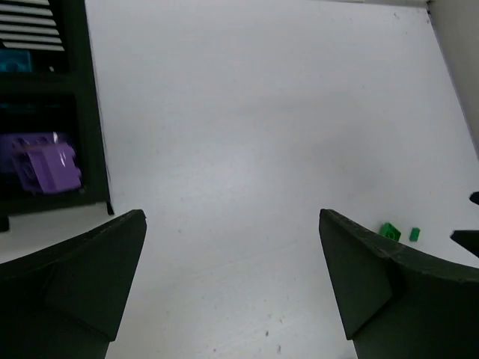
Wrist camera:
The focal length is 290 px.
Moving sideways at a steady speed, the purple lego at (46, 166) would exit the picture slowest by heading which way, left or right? Right.
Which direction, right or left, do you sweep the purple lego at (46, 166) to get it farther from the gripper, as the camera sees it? Left.
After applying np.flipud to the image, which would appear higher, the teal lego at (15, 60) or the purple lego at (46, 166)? The purple lego.
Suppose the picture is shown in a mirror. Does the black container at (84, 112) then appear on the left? No.
